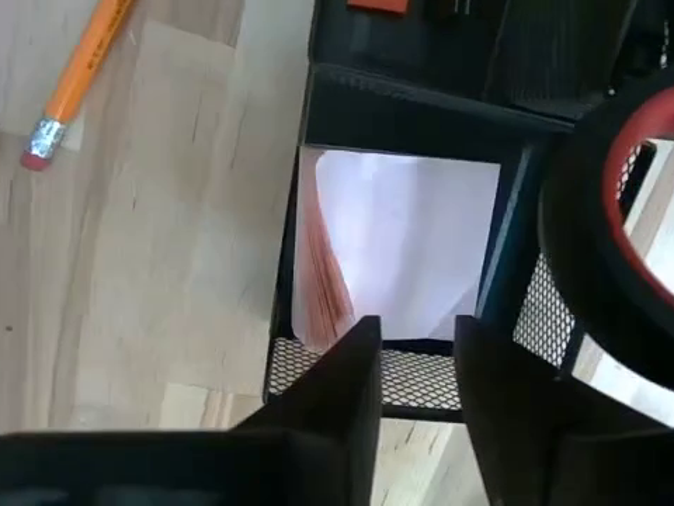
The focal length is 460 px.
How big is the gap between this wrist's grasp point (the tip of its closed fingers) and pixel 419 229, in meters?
0.066

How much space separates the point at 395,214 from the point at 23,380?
6.51 inches

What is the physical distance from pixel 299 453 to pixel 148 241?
0.527 ft

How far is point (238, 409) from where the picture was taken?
0.682 ft

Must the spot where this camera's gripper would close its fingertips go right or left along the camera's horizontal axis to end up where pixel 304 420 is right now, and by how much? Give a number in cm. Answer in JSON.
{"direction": "left", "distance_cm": 2.5}

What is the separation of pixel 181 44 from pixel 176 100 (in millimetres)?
19

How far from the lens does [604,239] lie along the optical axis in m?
0.046

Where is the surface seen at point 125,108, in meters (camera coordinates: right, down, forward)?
(-0.073, -0.050, 0.164)

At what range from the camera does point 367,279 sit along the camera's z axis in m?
0.168

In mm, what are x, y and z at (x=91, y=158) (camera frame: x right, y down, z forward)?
(-86, -34, 169)

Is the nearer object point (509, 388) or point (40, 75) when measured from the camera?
point (509, 388)

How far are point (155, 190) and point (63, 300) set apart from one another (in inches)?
2.28

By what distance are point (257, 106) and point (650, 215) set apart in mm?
172

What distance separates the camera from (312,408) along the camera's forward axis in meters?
0.063

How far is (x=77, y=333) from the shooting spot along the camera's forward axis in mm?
191

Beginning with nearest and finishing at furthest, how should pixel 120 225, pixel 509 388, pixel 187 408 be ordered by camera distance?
1. pixel 509 388
2. pixel 120 225
3. pixel 187 408

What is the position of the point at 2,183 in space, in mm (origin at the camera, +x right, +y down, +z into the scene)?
(-117, -24, 170)

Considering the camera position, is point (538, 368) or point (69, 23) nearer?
point (538, 368)

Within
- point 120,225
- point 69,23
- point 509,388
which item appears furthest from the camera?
point 120,225

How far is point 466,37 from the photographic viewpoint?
0.155 m

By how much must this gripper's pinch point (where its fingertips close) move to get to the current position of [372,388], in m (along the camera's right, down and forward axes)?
(-0.015, 0.004, -0.030)

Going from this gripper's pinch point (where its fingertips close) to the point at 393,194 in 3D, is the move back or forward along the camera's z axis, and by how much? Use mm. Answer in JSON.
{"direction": "forward", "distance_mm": 54}

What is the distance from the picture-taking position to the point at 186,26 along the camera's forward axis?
0.157m

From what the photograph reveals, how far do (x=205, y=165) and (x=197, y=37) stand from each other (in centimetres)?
4.3

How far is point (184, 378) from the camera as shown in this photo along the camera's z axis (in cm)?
20.1

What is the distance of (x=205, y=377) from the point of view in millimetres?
202

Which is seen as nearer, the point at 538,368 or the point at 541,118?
the point at 538,368
